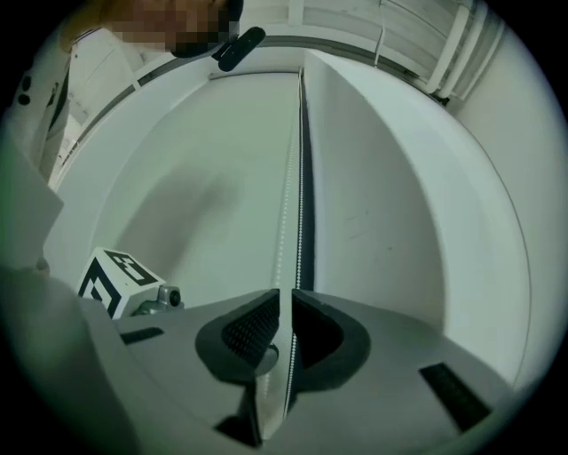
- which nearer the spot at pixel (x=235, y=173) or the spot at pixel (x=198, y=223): The spot at pixel (x=198, y=223).
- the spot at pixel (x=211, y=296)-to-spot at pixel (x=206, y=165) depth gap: 9.8cm.
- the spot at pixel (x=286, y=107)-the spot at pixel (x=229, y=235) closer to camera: The spot at pixel (x=229, y=235).
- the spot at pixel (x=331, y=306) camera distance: 7.4cm.
